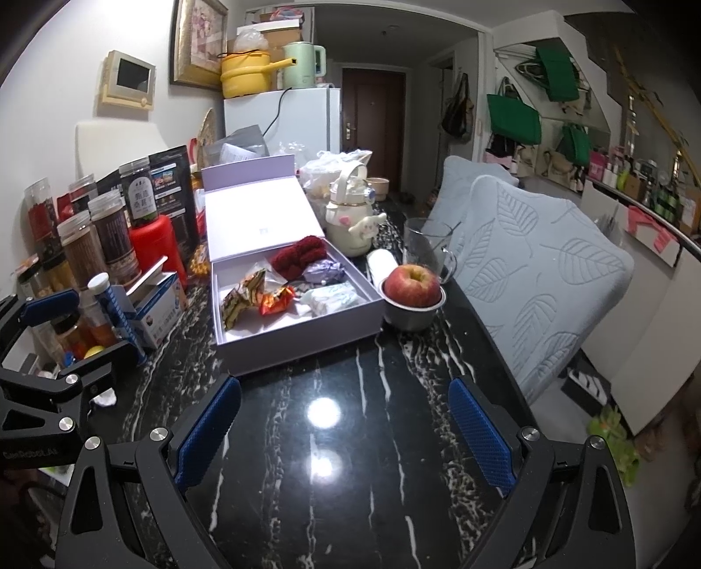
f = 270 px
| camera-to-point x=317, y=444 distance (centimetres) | 24.6 |
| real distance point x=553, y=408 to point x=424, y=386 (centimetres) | 120.6 |
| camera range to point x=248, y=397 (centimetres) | 28.8 |
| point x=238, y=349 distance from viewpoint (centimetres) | 29.2 |
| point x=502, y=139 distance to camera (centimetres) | 145.6 |
